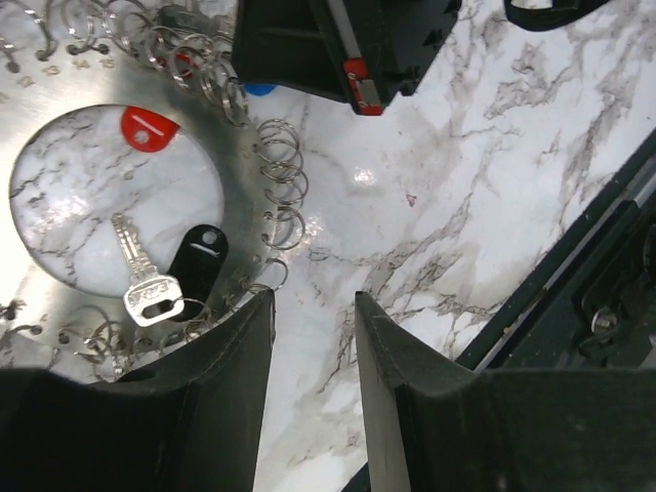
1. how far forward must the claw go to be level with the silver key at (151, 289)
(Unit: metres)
0.026 metres
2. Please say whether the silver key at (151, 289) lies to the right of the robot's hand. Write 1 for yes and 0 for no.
0
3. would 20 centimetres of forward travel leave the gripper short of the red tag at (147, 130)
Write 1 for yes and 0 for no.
0
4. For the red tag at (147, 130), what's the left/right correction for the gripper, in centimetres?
Left by 7.8 centimetres
